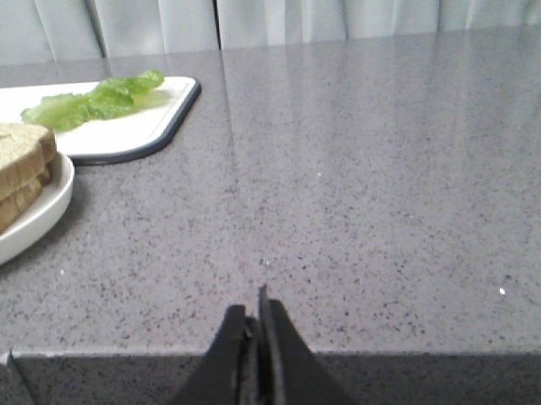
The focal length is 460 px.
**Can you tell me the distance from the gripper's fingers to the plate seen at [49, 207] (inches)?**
8.2 inches

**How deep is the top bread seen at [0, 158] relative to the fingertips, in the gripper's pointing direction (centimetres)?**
19.8 centimetres

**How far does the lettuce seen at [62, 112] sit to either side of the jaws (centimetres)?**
left by 18.5 centimetres

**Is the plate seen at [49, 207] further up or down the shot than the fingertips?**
up

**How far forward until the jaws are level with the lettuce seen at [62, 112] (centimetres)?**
35.3 centimetres

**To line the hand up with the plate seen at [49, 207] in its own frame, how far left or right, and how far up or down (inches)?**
left by 4.9 inches / down by 1.0 inches

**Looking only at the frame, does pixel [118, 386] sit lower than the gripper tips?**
yes

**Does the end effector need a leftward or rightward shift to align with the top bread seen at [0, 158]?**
left

